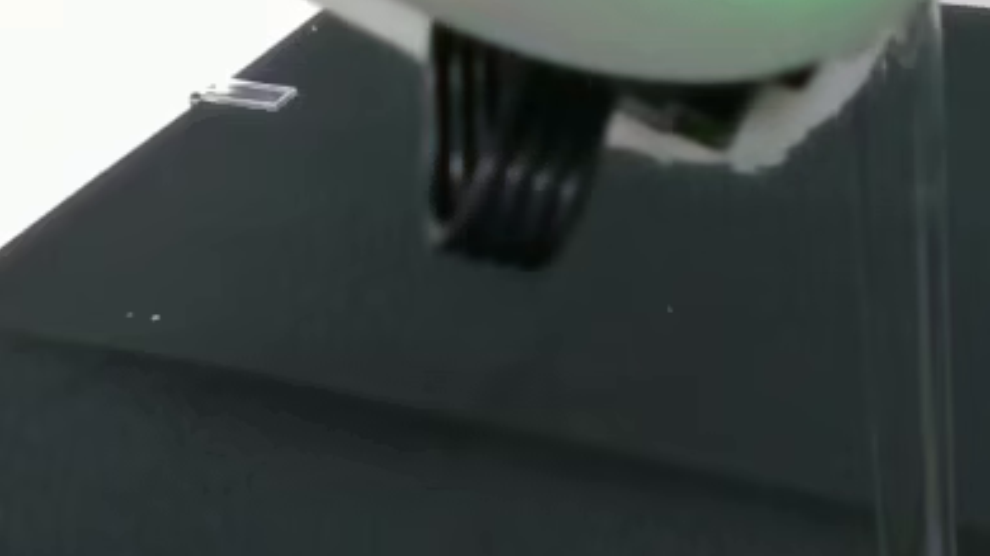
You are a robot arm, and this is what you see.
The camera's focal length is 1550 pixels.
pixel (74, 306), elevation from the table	0.0 inches.
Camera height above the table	11.5 inches.
